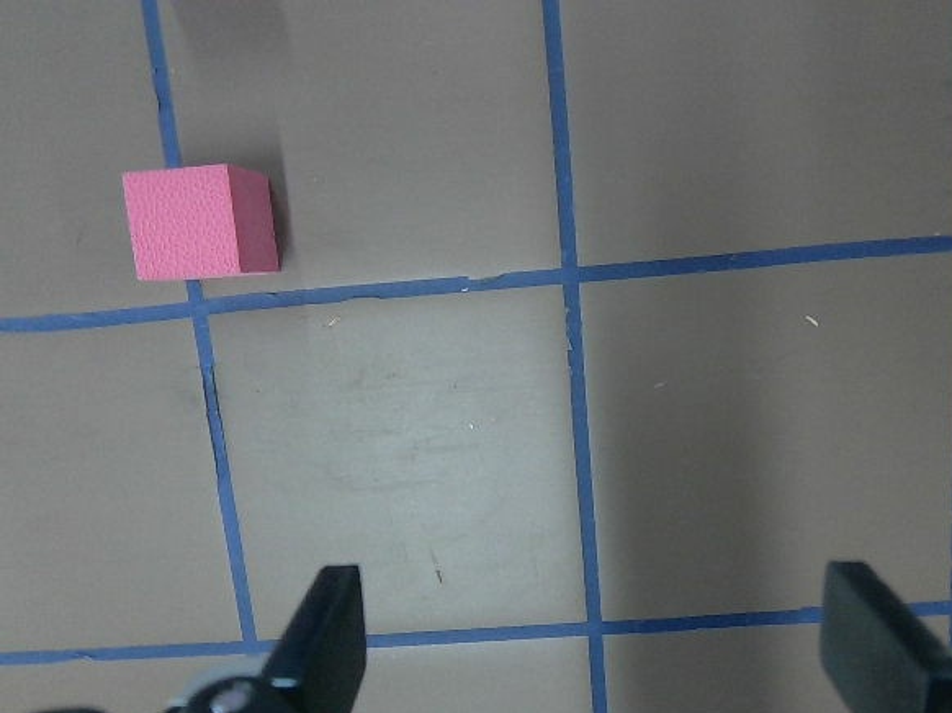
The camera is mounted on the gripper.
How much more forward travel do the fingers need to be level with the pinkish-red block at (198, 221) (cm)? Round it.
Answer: ~28 cm
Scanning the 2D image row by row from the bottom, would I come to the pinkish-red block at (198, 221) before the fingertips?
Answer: No
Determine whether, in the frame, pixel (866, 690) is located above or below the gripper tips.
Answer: Below
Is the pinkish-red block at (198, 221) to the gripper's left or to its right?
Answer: Left
